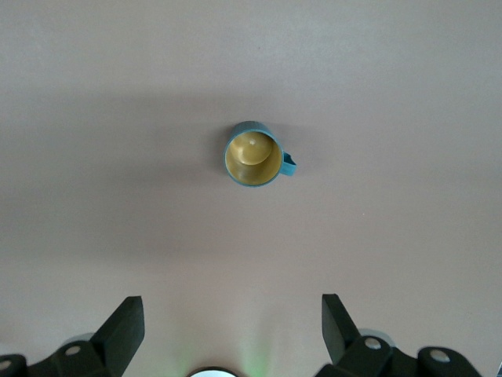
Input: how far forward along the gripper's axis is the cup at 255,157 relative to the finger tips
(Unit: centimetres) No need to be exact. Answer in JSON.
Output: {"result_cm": 35}
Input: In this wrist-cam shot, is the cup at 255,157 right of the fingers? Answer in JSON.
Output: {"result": true}
